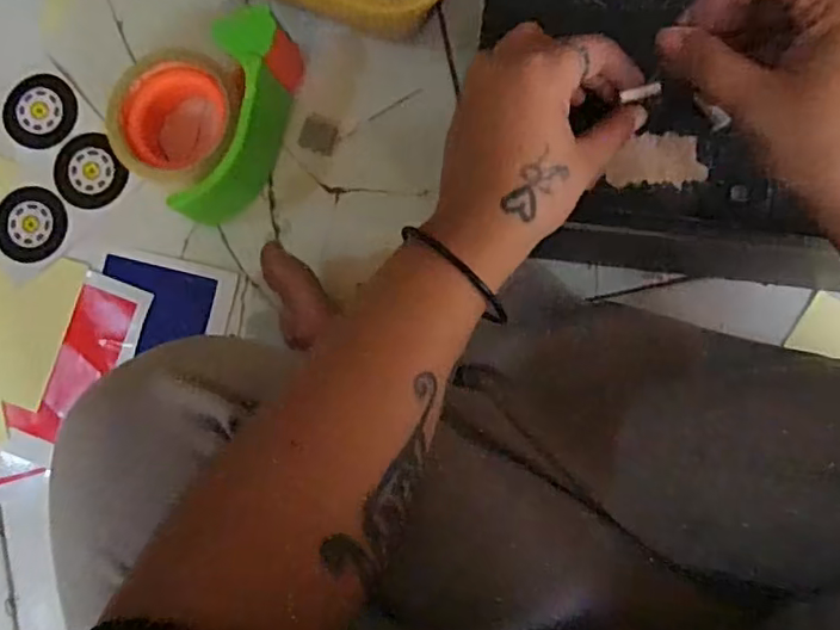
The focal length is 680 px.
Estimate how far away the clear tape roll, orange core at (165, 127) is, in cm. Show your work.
Opposite edges: (173, 49), (173, 189)
Real span ≈ 9.7 cm
Apparent span = 189 - 49 = 140 px
Depth = focal length * real span / apparent span = 680 * 9.7 / 140 = 47.1 cm
